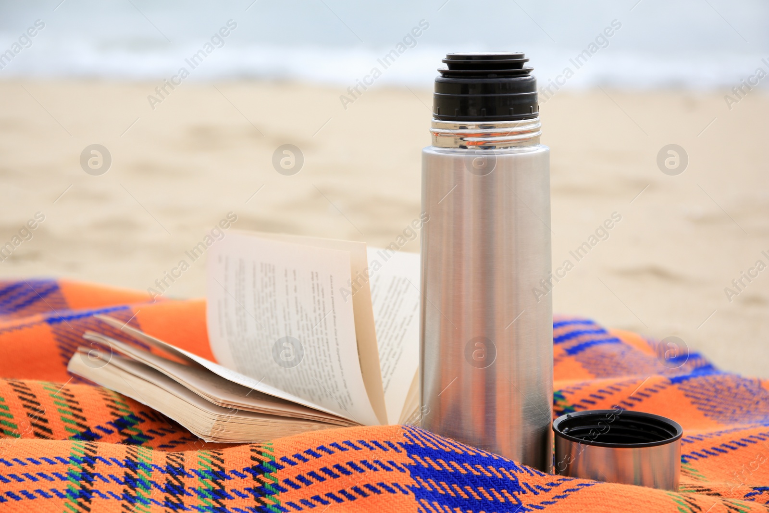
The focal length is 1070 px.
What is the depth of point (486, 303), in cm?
58.5
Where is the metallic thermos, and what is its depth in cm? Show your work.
Location: (488, 261)
Endpoints: (481, 55), (497, 452)
Apparent size = √((497 - 481)² + (452 - 55)²) = 397 px
Real size ≈ 21.8 cm
Distance from the camera = focal length · real size / apparent size = 1070 · 21.8 / 397 = 58.8 cm
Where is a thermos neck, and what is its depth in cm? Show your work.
Location: (485, 134)
Endpoints: (431, 134), (541, 132)
Apparent size = √((541 - 431)² + (134 - 132)²) = 110 px
Real size ≈ 5.9 cm
Distance from the camera = focal length · real size / apparent size = 1070 · 5.9 / 110 = 57.4 cm
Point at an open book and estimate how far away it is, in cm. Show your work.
Location: (280, 343)
Endpoints: (71, 370), (416, 315)
Apparent size = √((416 - 71)² + (370 - 315)²) = 349 px
Real size ≈ 22.4 cm
Distance from the camera = focal length · real size / apparent size = 1070 · 22.4 / 349 = 68.7 cm
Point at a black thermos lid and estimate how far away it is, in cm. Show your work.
Location: (485, 88)
Endpoints: (435, 89), (536, 86)
Apparent size = √((536 - 435)² + (89 - 86)²) = 101 px
Real size ≈ 5.4 cm
Distance from the camera = focal length · real size / apparent size = 1070 · 5.4 / 101 = 57.2 cm
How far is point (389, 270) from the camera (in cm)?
77.6
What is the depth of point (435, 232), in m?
0.594
